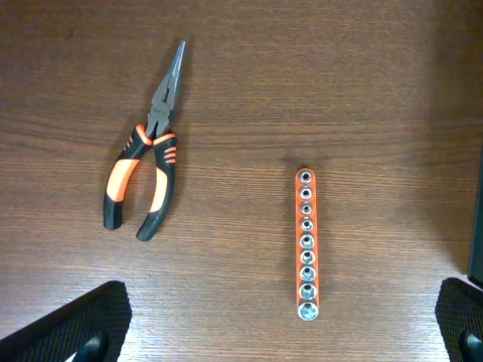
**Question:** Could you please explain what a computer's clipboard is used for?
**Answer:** It temporarily holds copied or cut content so that it can be pasted somewhere else.

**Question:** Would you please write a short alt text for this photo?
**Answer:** Needle-nose pliers and an orange strip of round metal pieces lie on a brown wooden surface, with dark gripper fingers at the lower corners.

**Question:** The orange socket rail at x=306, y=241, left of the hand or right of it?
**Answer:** Right.

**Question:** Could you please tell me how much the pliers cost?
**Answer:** Sorry, the photo can't tell me that.

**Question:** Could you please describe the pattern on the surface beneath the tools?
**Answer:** It has a brown wood-grain pattern with darker streaks running across it.

